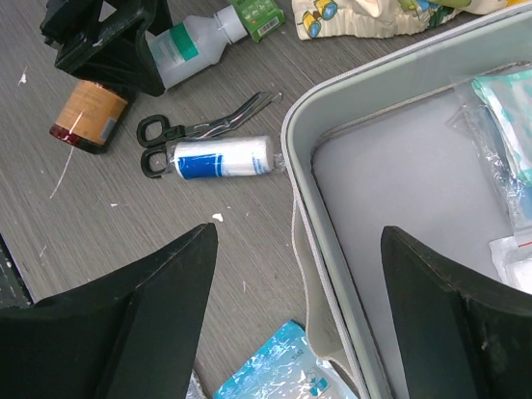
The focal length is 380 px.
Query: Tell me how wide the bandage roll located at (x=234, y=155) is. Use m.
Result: 0.032m
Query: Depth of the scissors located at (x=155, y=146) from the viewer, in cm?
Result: 36.0cm
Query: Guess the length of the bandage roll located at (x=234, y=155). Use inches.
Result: 3.3in
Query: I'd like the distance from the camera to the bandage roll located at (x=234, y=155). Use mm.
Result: 314mm
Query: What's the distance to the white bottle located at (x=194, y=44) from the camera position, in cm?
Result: 33.6cm
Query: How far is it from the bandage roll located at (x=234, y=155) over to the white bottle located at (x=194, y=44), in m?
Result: 0.111m
